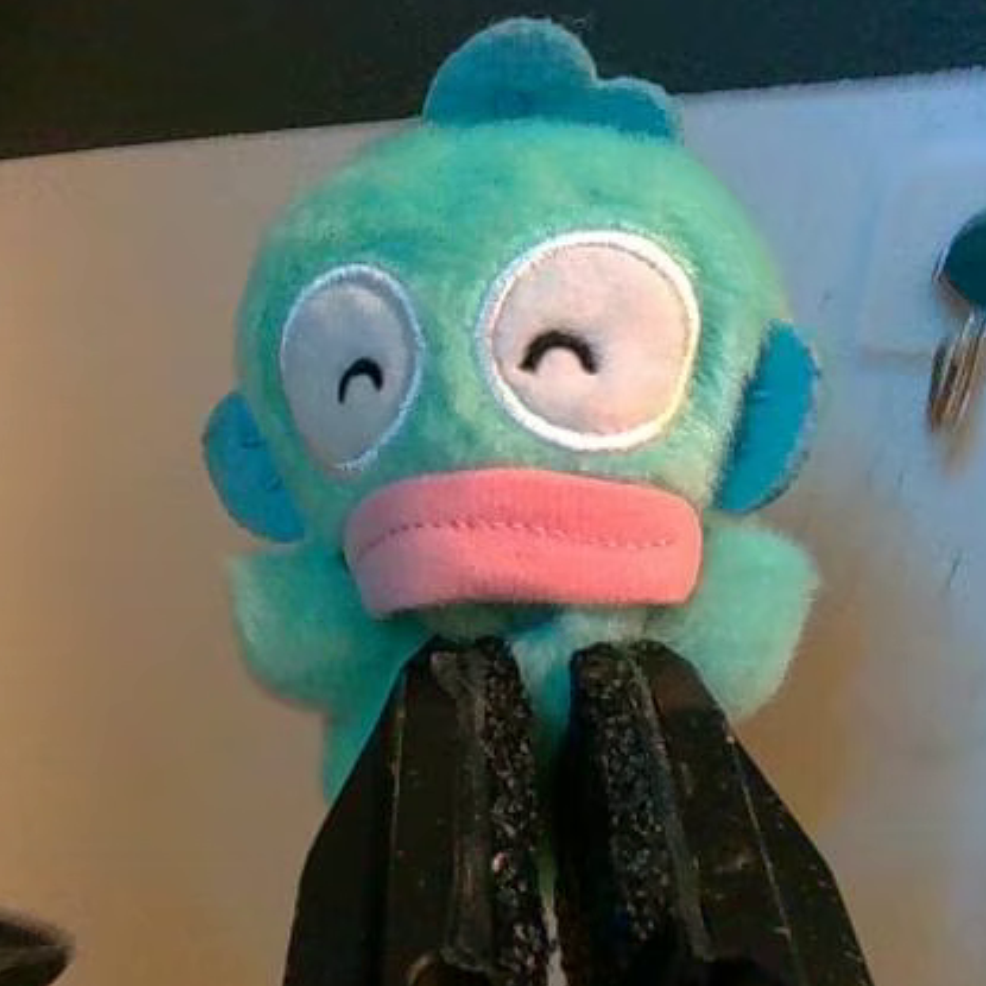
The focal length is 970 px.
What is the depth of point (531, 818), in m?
0.076
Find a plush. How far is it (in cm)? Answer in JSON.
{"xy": [523, 397], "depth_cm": 9.9}
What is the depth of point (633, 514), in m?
0.097
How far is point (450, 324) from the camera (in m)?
0.100
